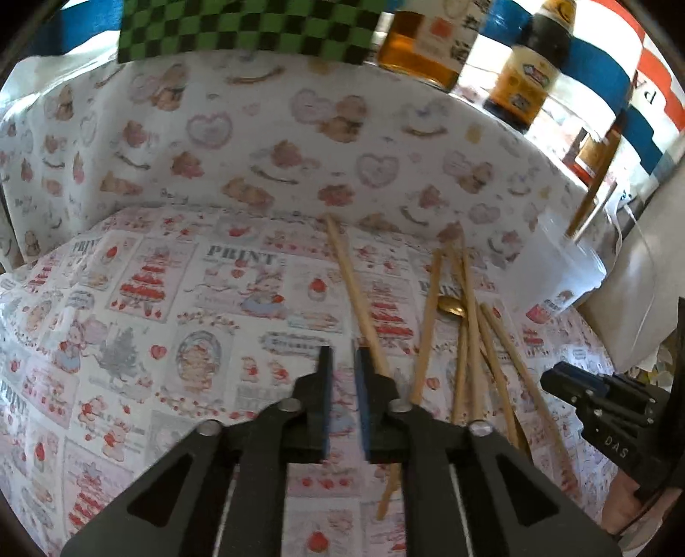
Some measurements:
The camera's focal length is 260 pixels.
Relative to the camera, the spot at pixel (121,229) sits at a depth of seventeen centimetres.
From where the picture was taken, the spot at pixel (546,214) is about nineteen centimetres away.
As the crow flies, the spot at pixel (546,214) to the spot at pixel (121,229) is thirty-nine centimetres.
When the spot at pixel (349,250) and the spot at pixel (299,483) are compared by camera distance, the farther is the spot at pixel (349,250).
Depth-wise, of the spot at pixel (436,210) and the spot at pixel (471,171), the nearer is the spot at pixel (471,171).
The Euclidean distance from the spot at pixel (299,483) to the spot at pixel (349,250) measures eighteen centimetres.
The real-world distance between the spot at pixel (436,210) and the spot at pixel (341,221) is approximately nine centimetres.
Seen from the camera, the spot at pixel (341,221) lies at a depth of twenty-four centimetres.
